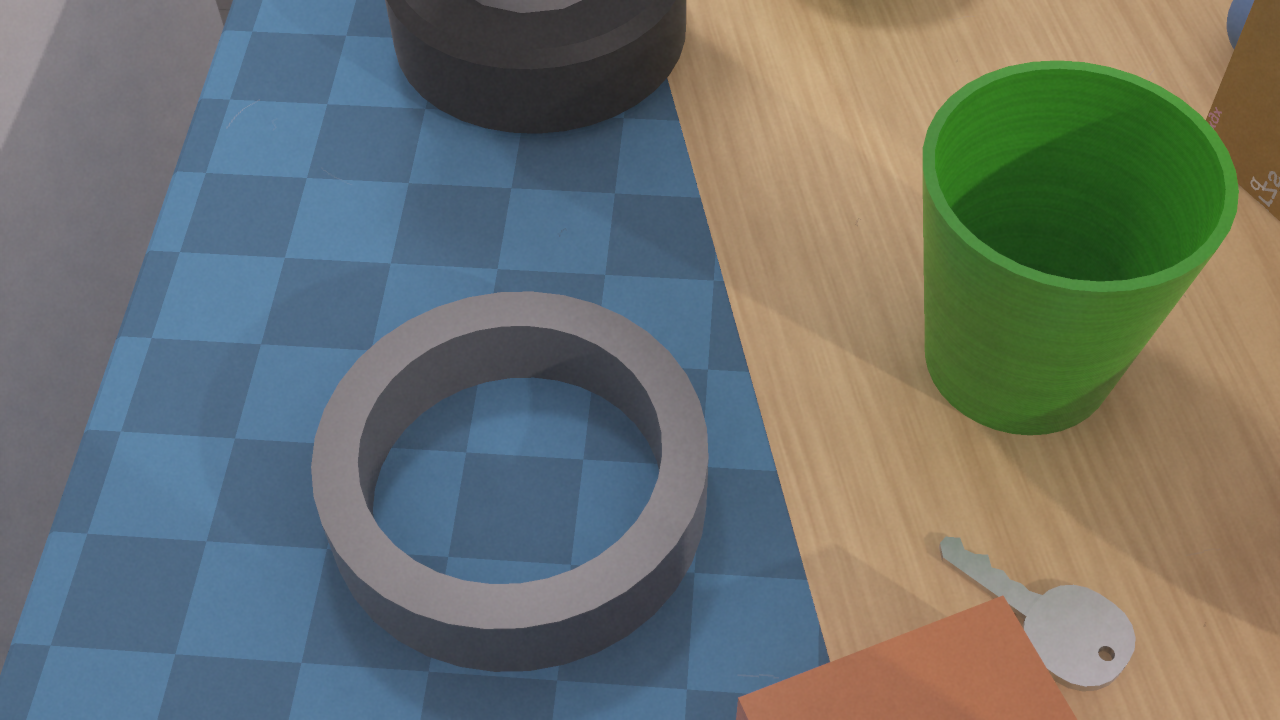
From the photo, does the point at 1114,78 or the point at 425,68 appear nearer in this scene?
the point at 1114,78

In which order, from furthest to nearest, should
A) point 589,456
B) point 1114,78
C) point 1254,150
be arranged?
1. point 1254,150
2. point 589,456
3. point 1114,78

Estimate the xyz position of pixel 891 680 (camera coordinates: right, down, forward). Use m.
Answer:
(0.056, 0.072, 0.342)

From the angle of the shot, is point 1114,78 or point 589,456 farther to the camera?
point 589,456

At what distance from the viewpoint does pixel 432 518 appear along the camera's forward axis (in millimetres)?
397

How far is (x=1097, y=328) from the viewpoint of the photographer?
14.01 inches

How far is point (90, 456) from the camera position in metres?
0.410

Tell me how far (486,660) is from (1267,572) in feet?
0.645

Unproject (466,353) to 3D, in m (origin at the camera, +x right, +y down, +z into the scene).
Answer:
(-0.046, -0.002, 0.408)

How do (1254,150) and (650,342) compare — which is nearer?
(650,342)

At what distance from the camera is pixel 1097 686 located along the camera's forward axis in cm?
36.5

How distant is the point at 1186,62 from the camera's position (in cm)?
49.0

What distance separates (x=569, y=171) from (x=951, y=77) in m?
0.127

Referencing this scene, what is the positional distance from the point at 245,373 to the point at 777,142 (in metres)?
0.175

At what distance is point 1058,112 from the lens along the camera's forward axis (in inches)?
15.38

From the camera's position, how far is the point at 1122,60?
49.1 centimetres

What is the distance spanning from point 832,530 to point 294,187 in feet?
0.644

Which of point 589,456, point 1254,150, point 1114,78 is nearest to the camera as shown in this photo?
point 1114,78

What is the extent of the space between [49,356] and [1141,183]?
418mm

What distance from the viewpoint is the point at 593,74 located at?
0.456m

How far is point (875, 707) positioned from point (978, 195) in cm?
14.3

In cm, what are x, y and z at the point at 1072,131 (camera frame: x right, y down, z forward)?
(11.2, -5.9, 39.4)

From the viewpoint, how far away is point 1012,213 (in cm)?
41.5
